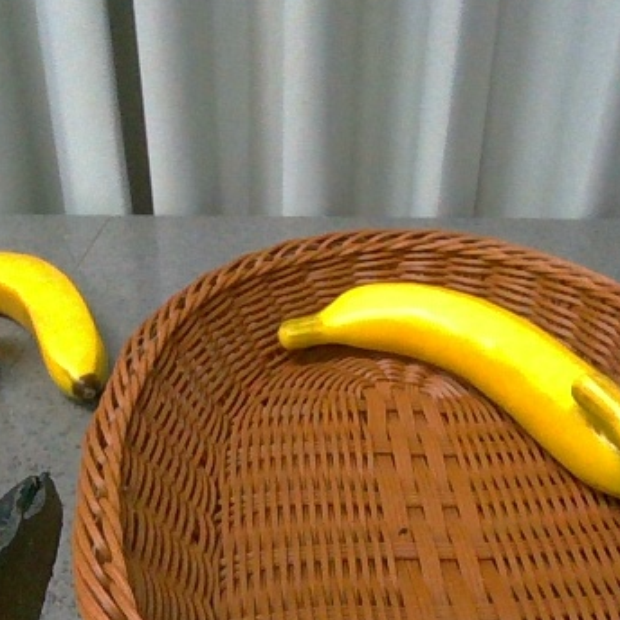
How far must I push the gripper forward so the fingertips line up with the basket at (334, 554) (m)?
Around 0.120 m to go.
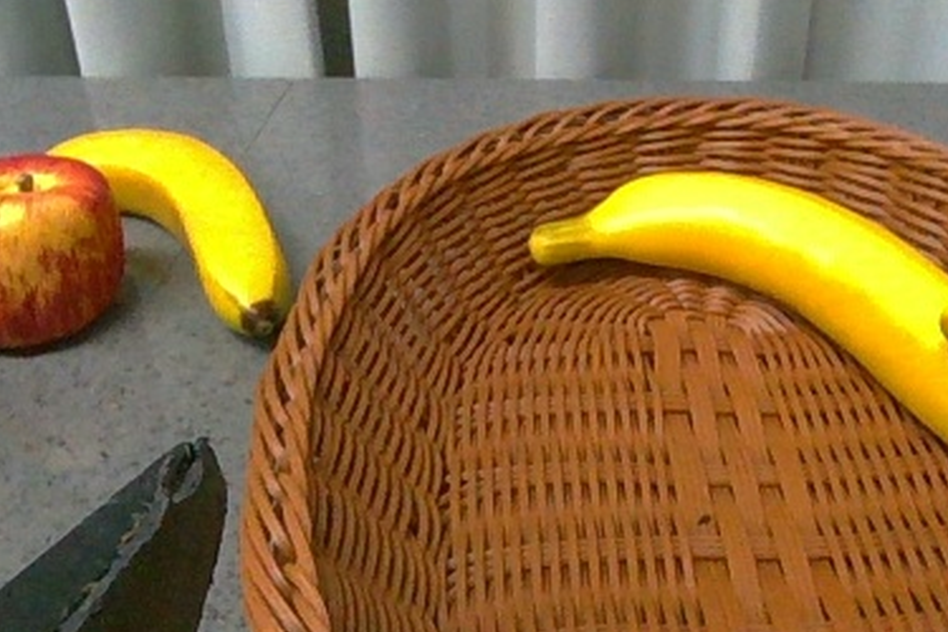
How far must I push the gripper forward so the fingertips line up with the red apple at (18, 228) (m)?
Around 0.231 m to go.
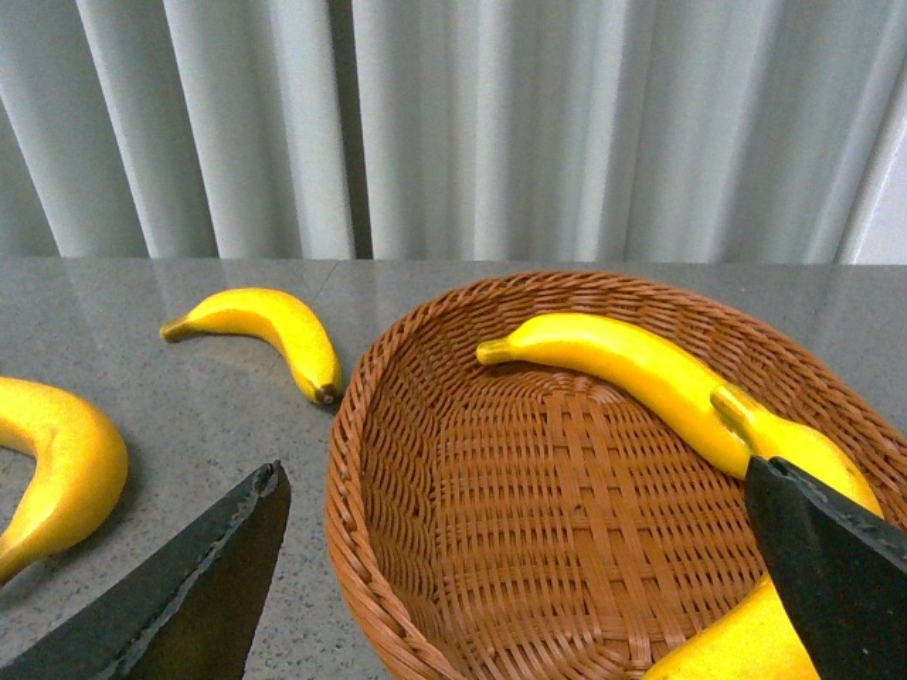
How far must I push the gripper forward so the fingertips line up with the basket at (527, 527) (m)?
Around 0.119 m to go.
